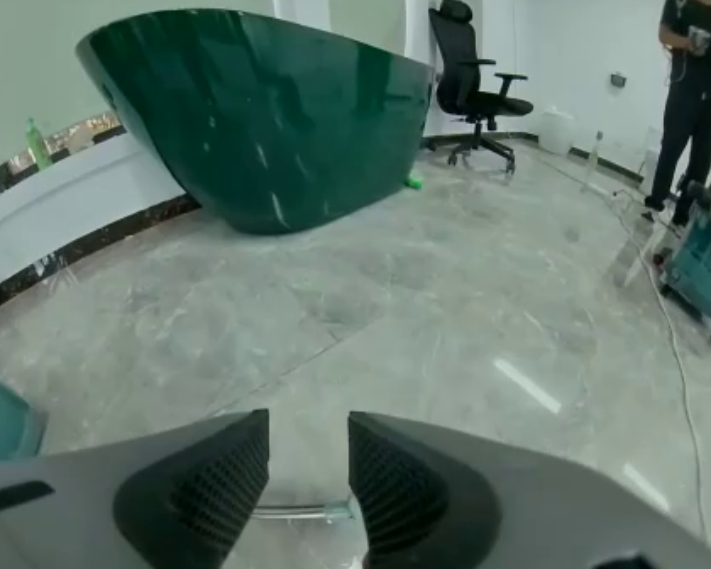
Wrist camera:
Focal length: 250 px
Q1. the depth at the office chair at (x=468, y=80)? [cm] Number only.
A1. 130.9

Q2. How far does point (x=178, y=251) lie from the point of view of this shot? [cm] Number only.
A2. 77.3

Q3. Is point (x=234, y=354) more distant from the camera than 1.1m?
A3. no

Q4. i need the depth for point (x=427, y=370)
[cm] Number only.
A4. 46.1

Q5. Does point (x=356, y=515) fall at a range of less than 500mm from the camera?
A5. yes

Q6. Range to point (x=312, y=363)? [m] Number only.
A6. 0.461

